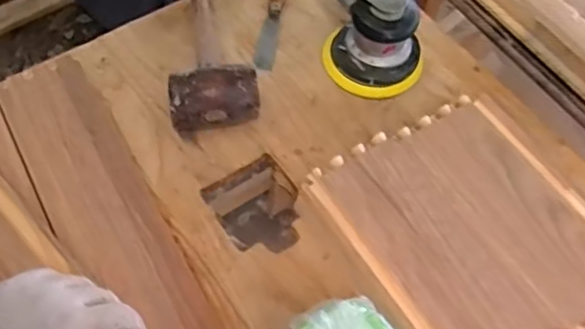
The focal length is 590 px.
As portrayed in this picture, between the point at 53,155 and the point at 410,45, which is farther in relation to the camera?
the point at 410,45

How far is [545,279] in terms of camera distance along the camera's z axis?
21.65 inches

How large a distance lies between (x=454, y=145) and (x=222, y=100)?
0.240m

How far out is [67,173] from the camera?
0.570m

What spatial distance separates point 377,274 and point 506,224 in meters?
0.133

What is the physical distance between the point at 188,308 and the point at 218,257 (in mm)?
82

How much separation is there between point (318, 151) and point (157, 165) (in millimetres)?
176

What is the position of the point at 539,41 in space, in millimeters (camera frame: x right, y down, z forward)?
(271, -135, 682)

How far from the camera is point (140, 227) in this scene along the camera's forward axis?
0.537 metres

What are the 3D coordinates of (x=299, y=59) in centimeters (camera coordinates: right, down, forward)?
(0.8, -12.5, 71.4)

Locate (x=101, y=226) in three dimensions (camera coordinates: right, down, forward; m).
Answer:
(-0.179, 0.058, 0.539)

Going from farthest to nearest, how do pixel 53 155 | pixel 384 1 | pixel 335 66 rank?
pixel 335 66 → pixel 384 1 → pixel 53 155

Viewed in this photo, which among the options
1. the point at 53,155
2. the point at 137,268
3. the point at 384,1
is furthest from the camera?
the point at 384,1

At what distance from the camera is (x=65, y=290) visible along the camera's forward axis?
0.368m

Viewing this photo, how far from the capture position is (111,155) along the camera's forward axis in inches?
22.76

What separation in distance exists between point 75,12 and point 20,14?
0.513 ft

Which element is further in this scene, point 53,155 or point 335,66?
point 335,66

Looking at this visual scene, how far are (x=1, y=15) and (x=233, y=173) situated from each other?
1194mm

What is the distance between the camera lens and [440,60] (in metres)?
0.721

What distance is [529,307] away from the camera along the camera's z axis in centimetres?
53.6

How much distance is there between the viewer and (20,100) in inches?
23.96

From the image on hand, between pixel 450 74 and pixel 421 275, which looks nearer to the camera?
pixel 421 275

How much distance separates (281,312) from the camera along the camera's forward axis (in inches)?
21.94
